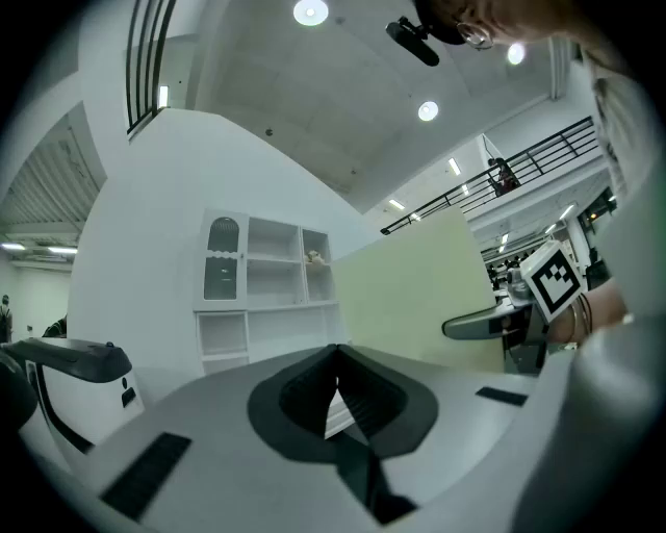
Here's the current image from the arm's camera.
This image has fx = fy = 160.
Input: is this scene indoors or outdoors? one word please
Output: indoors
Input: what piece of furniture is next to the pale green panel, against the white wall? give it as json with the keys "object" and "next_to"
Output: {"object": "white cabinet with open shelves", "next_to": "pale green panel"}
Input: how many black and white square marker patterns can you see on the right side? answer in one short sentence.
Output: there is one black and white marker pattern.
Input: distance from camera to the shelf at 264,281? (in meters)
Output: 1.14
